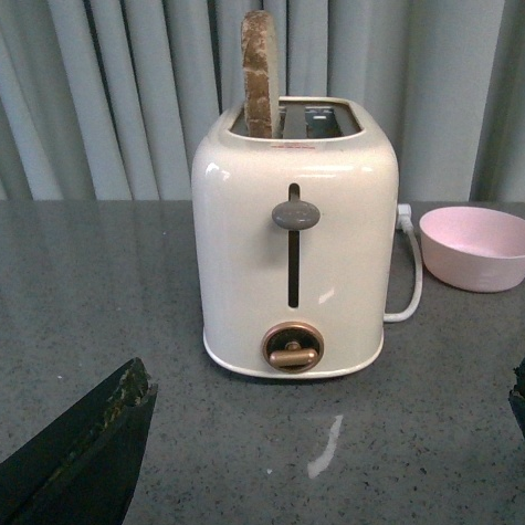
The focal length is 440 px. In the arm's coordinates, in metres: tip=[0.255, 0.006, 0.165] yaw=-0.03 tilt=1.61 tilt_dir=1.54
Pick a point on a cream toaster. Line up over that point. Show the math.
Cream toaster: at (297, 242)
Spot straight below the gripper: below the picture
Gap right in the picture ≈ -0.001 m
Gap up in the picture ≈ 0.143 m
Picture right, in the arm's axes = (cos(yaw), sin(yaw)) = (cos(-0.03), sin(-0.03)) = (1.000, -0.030)
Picture up, in the arm's axes = (-sin(yaw), cos(yaw)) = (0.030, 1.000)
Move = gap right × picture right + gap up × picture up = -0.001 × (1.000, -0.030) + 0.143 × (0.030, 1.000) = (0.003, 0.143) m
Target = tip + move = (0.255, 0.006) + (0.003, 0.143) = (0.258, 0.149) m
Distance to move = √(0.003² + 0.143²) = 0.143 m
Lined up to begin with (within 0.02 m)? 0.143 ≥ 0.02, so no
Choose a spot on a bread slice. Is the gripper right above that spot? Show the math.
Bread slice: at (259, 72)
Spot straight below the gripper: below the picture
Gap right in the picture ≈ -0.027 m
Gap up in the picture ≈ 0.233 m
Picture right, in the arm's axes = (cos(yaw), sin(yaw)) = (cos(-0.03), sin(-0.03)) = (1.000, -0.030)
Picture up, in the arm's axes = (-sin(yaw), cos(yaw)) = (0.030, 1.000)
Move = gap right × picture right + gap up × picture up = -0.027 × (1.000, -0.030) + 0.233 × (0.030, 1.000) = (-0.020, 0.234) m
Target = tip + move = (0.255, 0.006) + (-0.020, 0.234) = (0.235, 0.240) m
Distance to move = √((-0.020)² + 0.234²) = 0.235 m
Lined up (within 0.02 m)? 0.235 ≥ 0.02, so no
